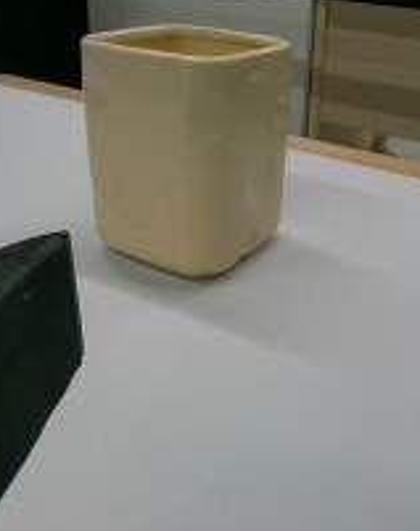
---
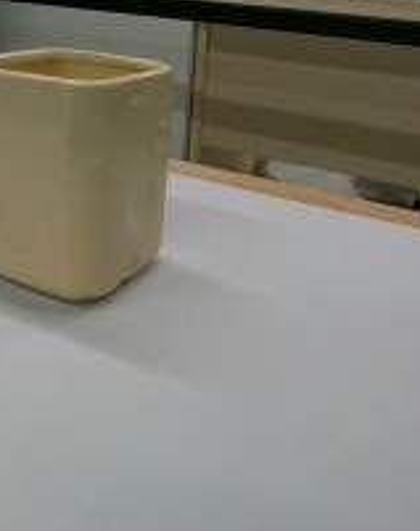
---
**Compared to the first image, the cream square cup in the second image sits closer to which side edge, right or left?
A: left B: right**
A

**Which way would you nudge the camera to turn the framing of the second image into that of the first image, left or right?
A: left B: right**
A

